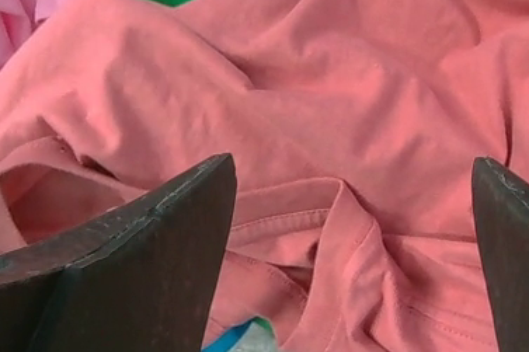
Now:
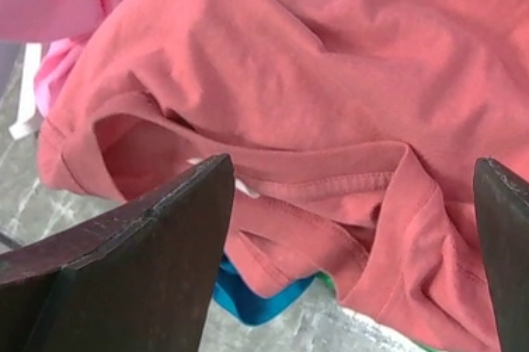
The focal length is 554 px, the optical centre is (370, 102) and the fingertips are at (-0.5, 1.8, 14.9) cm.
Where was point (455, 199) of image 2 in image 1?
[393, 232]
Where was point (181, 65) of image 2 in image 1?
[97, 107]
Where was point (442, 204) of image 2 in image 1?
[380, 239]
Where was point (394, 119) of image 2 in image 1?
[328, 155]
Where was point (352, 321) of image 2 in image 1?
out of view
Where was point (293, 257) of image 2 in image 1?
[228, 304]
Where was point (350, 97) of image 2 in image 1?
[280, 134]
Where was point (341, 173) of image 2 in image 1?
[275, 212]
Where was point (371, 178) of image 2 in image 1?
[306, 216]
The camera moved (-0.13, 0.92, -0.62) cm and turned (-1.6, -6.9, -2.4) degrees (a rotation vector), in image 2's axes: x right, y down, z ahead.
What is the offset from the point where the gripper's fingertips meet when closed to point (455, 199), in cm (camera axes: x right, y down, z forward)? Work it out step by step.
In image 1: (393, 232)
Lens distortion: small
Corrected for the turn = (393, 232) rotated by (1.6, 6.9, 2.4) degrees = (455, 219)
Disparity in y = 219 - 199 = 20 px
Pixels from centre = 219 - 102 = 117 px
Depth = (focal length × move down - pixels from centre × move ahead) / disparity = (554 × 0.92 - 117 × (-0.62)) / 20 = (509.68 - (-72.54)) / 20 = 582.22 / 20 = 29.1 cm
Right of the camera = (x - centre x) × depth / focal length = (455 - 370) × 29.1 / 554 = 4.5 cm
Down from the camera = (y - centre y) × depth / focal length = (199 - 102) × 29.1 / 554 = 5.1 cm
Offset = (right, down, depth) - fingertips = (4.5, 5.1, 29.1) - (-0.5, 1.8, 14.9) = (5.0, 3.3, 14.2) cm
Between the fingers? no
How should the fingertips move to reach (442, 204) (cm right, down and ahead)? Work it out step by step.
In image 1: (380, 239)
Lens distortion: small
Corrected for the turn = (380, 239) rotated by (1.6, 6.9, 2.4) degrees = (441, 226)
Disparity in y = 226 - 204 = 22 px
Pixels from centre = 226 - 102 = 124 px
Depth = (focal length × move down - pixels from centre × move ahead) / disparity = (554 × 0.92 - 124 × (-0.62)) / 22 = (509.68 - (-76.88)) / 22 = 586.56 / 22 = 26.7 cm
Right of the camera = (x - centre x) × depth / focal length = (442 - 370) × 26.7 / 554 = 3.5 cm
Down from the camera = (y - centre y) × depth / focal length = (204 - 102) × 26.7 / 554 = 4.9 cm
Offset = (right, down, depth) - fingertips = (3.5, 4.9, 26.7) - (-0.5, 1.8, 14.9) = (4.0, 3.1, 11.8) cm
Between the fingers? no
